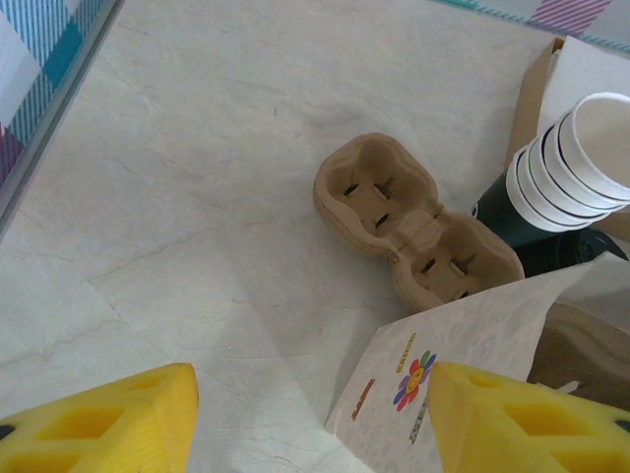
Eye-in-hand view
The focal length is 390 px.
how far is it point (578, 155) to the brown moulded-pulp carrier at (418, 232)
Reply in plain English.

Close to 5.3 inches.

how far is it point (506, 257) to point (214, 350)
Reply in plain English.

Close to 11.4 inches.

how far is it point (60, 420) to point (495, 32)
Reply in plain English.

Close to 26.7 inches.

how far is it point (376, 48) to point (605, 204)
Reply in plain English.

Close to 13.8 inches.

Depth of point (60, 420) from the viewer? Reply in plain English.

Estimated at 2.6 inches.

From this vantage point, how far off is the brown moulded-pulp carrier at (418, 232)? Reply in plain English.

It's 14.0 inches away.

